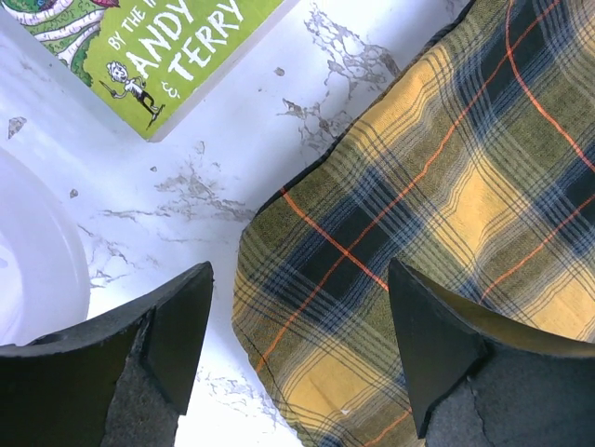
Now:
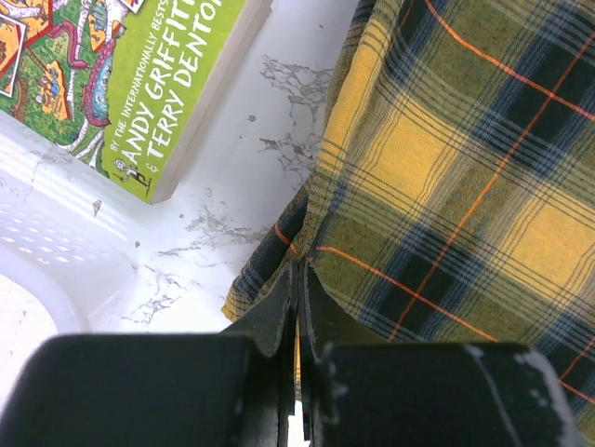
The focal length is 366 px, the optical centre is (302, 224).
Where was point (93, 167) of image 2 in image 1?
[66, 62]
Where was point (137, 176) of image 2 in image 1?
[141, 96]
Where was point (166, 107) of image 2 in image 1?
[216, 14]
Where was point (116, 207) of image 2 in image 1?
[53, 134]
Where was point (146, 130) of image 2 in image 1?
[175, 36]
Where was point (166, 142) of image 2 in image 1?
[203, 62]
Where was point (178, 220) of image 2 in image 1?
[148, 173]
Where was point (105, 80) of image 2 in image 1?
out of view
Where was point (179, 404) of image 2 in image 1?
on the gripper
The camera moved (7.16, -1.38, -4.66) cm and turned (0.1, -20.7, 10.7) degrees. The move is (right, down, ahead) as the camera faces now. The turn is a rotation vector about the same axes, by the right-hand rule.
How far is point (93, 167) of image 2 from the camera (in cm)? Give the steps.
In image 1: (66, 62)
Lens distortion: small
Corrected for the turn = (66, 62) rotated by (-0.1, 20.7, -10.7) degrees = (202, 115)
Parallax in x = 202 - 93 = 109 px
Pixels from centre = 202 - 302 = -100 px
Depth = (focal length · move right - pixels from centre · move ahead) / parallax = (366 · 7.16 - (-100) · (-4.66)) / 109 = (2620.56 - 466) / 109 = 2154.56 / 109 = 19.8 cm
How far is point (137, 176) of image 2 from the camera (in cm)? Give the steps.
In image 1: (141, 96)
Lens distortion: small
Corrected for the turn = (141, 96) rotated by (-0.1, 20.7, -10.7) degrees = (264, 126)
Parallax in x = 264 - 137 = 127 px
Pixels from centre = 264 - 302 = -38 px
Depth = (focal length · move right - pixels from centre · move ahead) / parallax = (366 · 7.16 - (-38) · (-4.66)) / 127 = (2620.56 - 177.08) / 127 = 2443.48 / 127 = 19.2 cm
